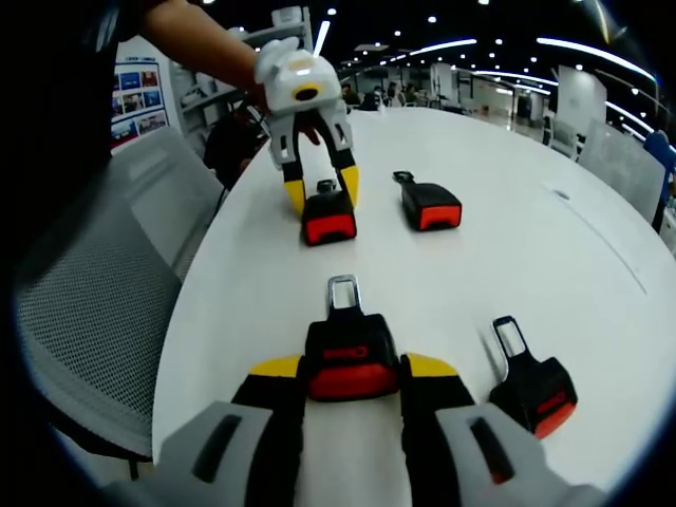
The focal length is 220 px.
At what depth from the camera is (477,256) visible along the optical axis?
18.1 centimetres

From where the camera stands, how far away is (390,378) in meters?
0.098

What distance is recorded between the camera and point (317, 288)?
0.176m

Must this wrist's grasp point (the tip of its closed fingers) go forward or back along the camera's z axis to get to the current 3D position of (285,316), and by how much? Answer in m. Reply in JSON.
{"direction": "forward", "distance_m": 0.033}

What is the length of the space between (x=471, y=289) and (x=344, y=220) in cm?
12.7

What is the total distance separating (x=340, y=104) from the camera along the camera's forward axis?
0.713ft

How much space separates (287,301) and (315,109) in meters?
0.209

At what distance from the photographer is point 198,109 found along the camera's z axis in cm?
173.5

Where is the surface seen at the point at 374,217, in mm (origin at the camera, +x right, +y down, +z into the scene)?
(31, -45, 244)

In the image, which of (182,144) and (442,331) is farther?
(182,144)

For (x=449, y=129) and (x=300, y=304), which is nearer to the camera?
(x=300, y=304)

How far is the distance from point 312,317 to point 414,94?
21.260ft

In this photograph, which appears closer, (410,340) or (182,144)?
(410,340)

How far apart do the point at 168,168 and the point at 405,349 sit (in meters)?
0.436

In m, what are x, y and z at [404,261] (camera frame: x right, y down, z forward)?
(0.049, 0.003, 0.187)

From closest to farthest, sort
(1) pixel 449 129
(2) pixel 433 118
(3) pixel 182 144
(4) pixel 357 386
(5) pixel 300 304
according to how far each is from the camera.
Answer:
(4) pixel 357 386 → (5) pixel 300 304 → (3) pixel 182 144 → (1) pixel 449 129 → (2) pixel 433 118

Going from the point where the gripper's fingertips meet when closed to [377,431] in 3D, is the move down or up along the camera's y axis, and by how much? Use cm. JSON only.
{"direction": "down", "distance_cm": 3.2}

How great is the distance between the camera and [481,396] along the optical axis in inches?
3.75

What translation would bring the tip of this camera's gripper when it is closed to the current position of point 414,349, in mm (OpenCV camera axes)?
(39, -4, 3)

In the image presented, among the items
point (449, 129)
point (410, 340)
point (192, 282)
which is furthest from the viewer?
point (449, 129)

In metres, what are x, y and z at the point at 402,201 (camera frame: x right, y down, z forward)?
(0.067, -0.068, 0.256)

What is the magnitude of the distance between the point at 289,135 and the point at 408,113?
1.171 m

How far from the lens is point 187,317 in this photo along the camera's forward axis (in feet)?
0.532

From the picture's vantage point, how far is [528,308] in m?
0.130

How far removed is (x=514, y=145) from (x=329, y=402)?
878mm

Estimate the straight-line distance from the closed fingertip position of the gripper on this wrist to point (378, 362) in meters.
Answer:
0.029

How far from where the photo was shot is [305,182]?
348mm
